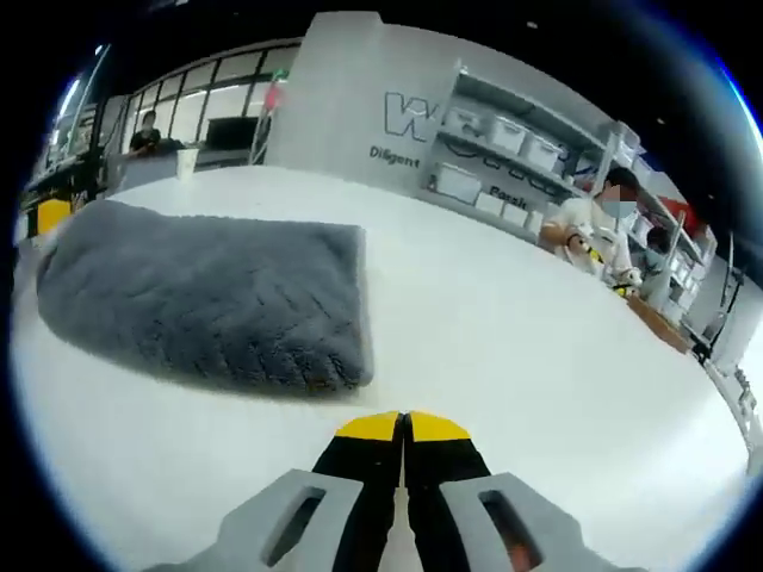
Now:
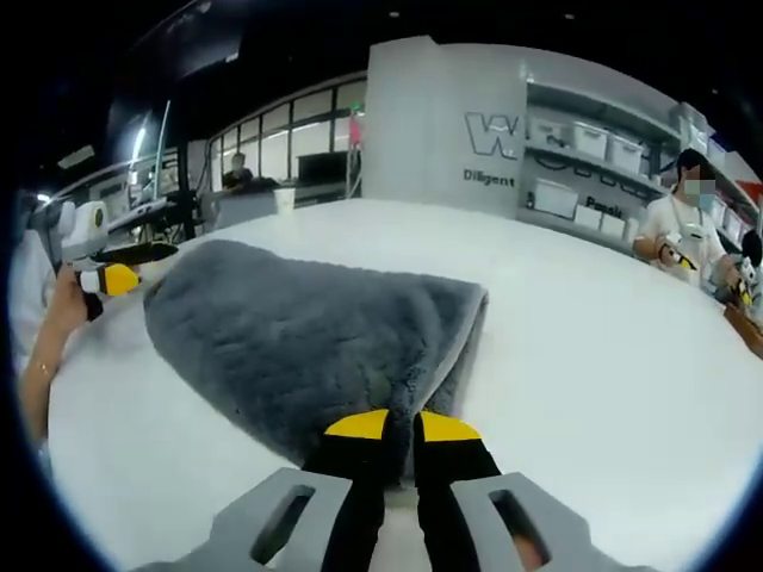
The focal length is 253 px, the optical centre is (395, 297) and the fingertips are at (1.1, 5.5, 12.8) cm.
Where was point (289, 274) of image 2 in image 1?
[177, 229]
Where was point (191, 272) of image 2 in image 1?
[83, 235]
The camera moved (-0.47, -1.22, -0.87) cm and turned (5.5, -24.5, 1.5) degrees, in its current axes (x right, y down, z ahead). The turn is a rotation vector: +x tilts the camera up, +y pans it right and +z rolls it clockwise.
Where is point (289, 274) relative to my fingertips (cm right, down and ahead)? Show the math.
In image 1: (177, 229)
Lens distortion: too large to triangulate
Estimated depth ≈ 21.9 cm
Right of the camera ≈ -9.8 cm
Down from the camera ≈ -2.1 cm
From the fingertips = (right, down, depth) - fingertips = (-9.8, -2.1, 21.9) - (1.1, 5.5, 12.8) = (-10.9, -7.6, 9.1) cm
Between the fingers? no
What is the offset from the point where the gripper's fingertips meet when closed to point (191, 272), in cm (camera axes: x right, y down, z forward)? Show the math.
In image 1: (83, 235)
Lens distortion: too large to triangulate
Estimated depth ≈ 19.6 cm
Right of the camera ≈ -21.0 cm
Down from the camera ≈ -2.6 cm
From the fingertips = (right, down, depth) - fingertips = (-21.0, -2.6, 19.6) - (1.1, 5.5, 12.8) = (-22.1, -8.1, 6.8) cm
Between the fingers? no
